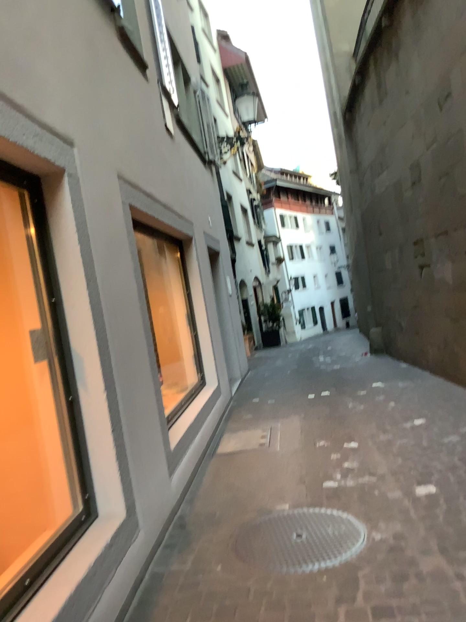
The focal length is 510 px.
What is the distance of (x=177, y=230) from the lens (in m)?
4.82

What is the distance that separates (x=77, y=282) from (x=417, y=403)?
358cm

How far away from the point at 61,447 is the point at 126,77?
2731 millimetres

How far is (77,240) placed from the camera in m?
2.52

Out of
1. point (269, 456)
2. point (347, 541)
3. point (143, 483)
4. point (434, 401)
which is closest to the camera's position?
point (347, 541)

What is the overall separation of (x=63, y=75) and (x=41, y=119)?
1.54 feet

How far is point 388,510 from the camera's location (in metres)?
2.84

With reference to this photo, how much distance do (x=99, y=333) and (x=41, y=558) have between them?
3.33ft

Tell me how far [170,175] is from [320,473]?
3.05 meters

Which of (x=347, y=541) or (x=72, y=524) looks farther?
(x=347, y=541)

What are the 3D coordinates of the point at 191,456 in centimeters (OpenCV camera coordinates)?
(-31, 118, 398)

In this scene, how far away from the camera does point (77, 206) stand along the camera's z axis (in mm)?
2529

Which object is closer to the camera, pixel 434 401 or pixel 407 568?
pixel 407 568

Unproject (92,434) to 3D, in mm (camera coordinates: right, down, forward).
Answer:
(-685, 640, 2523)

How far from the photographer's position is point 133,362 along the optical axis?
113 inches

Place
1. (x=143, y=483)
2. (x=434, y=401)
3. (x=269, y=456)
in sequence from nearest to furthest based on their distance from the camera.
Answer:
(x=143, y=483) → (x=269, y=456) → (x=434, y=401)

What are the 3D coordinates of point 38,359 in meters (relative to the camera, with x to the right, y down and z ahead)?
(-0.94, 0.27, 2.51)

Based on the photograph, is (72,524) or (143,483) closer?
(72,524)

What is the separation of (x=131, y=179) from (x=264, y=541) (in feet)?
7.99

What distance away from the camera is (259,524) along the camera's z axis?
2898 mm

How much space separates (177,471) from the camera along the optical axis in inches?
138

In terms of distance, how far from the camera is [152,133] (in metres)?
4.52

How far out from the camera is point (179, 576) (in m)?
2.48
